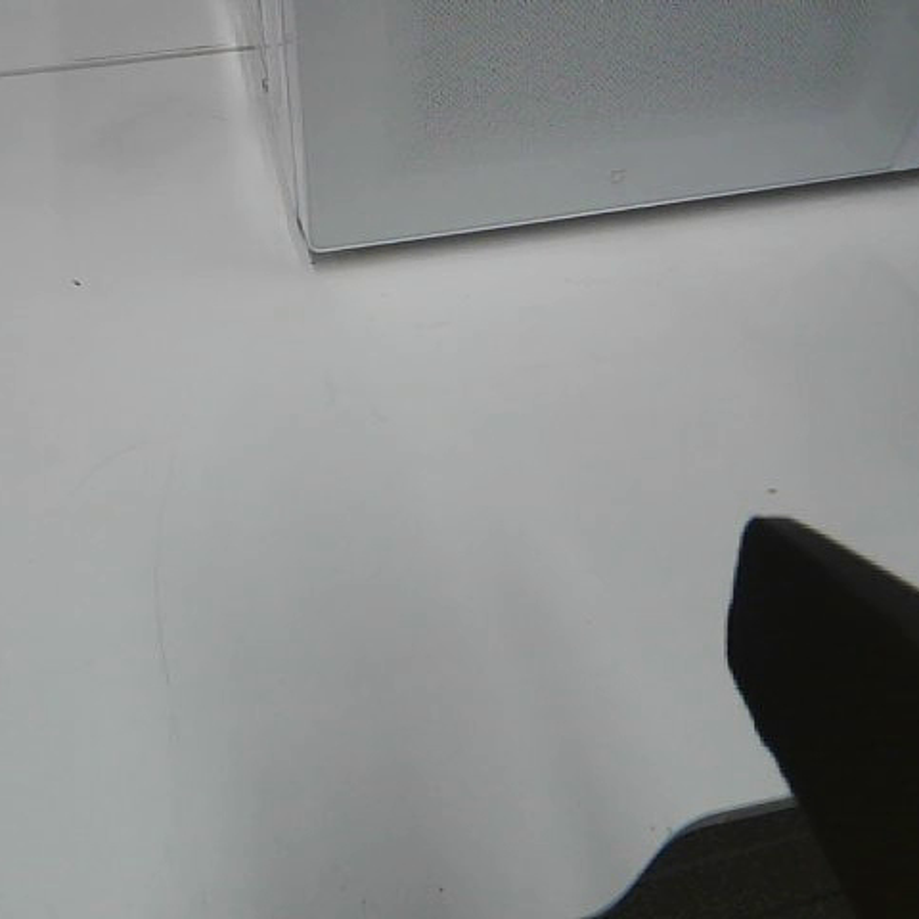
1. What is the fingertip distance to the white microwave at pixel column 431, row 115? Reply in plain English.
The white microwave at pixel column 431, row 115 is 0.417 m away.
